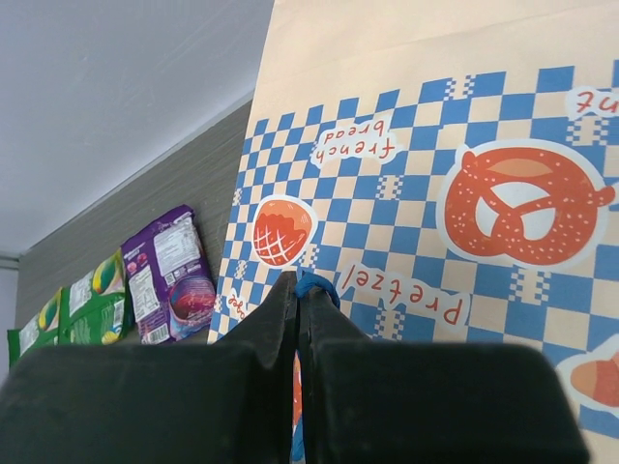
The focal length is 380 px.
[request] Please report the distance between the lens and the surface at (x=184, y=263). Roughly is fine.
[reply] 46 centimetres
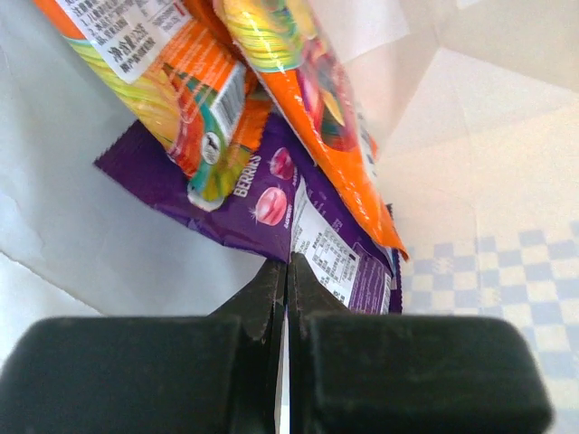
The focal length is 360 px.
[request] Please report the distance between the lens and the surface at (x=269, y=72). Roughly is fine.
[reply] 14 centimetres
